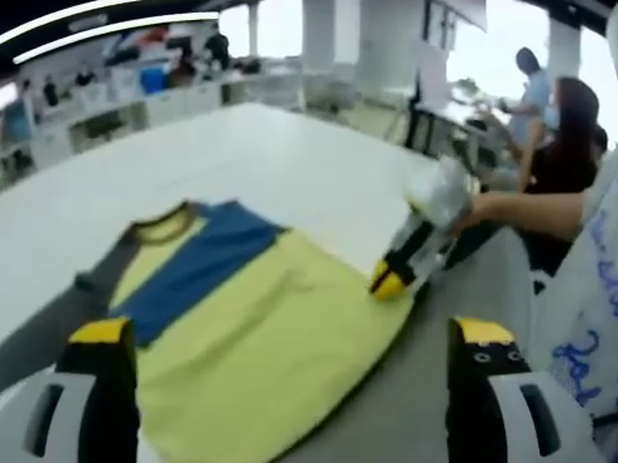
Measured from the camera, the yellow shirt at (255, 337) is 30 cm away.
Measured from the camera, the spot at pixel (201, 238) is 43 cm away.
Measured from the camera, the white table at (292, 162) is 70 cm away.
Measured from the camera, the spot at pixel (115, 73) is 156 cm away.
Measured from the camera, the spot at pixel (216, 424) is 21 cm away.
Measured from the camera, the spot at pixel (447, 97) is 97 cm away.
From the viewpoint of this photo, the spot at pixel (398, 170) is 70 cm away.
